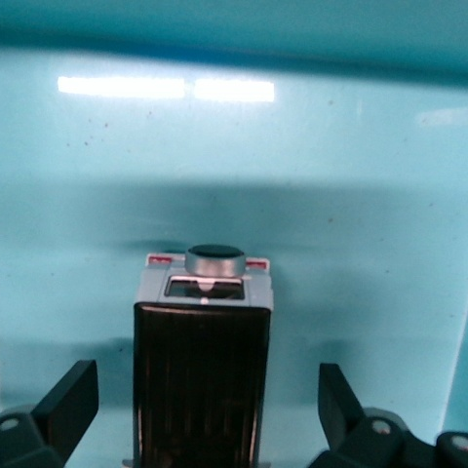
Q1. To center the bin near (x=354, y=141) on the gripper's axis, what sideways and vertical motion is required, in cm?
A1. 6 to the right, 10 up

